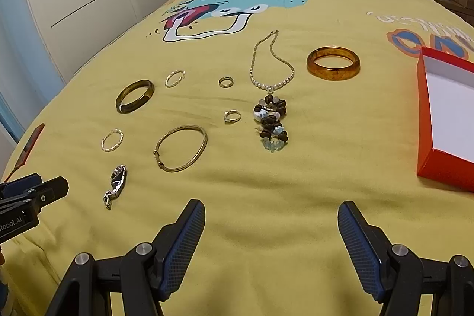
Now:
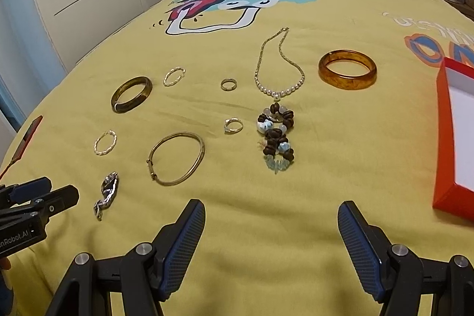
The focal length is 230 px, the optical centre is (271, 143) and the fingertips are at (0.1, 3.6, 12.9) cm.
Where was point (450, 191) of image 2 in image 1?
[430, 155]
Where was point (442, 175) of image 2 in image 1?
[423, 145]
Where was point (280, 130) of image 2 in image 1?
[274, 116]
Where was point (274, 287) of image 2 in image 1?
[276, 252]
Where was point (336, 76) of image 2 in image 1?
[323, 69]
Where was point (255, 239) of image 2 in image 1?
[257, 209]
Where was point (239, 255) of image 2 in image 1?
[242, 224]
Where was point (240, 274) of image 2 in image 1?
[245, 241]
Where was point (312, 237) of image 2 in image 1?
[308, 204]
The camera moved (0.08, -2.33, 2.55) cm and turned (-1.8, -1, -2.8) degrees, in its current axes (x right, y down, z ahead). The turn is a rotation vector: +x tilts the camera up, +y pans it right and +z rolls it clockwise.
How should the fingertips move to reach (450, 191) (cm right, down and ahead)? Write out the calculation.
Match in image 1: (430, 155)
Lens distortion: too large to triangulate
Estimated depth ≈ 12.8 cm
Right of the camera ≈ 13.2 cm
Down from the camera ≈ 3.5 cm
Offset = (right, down, depth) - fingertips = (13.2, 3.5, 12.8) - (0.1, 3.6, 12.9) = (13.1, -0.1, -0.1) cm
Between the fingers? no
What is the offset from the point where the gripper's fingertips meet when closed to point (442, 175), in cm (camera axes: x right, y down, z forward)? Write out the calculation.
Match in image 1: (423, 145)
Lens distortion: too large to triangulate
Estimated depth ≈ 15.2 cm
Right of the camera ≈ 14.4 cm
Down from the camera ≈ 2.6 cm
Offset = (right, down, depth) - fingertips = (14.4, 2.6, 15.2) - (0.1, 3.6, 12.9) = (14.3, -1.0, 2.3) cm
Between the fingers? no
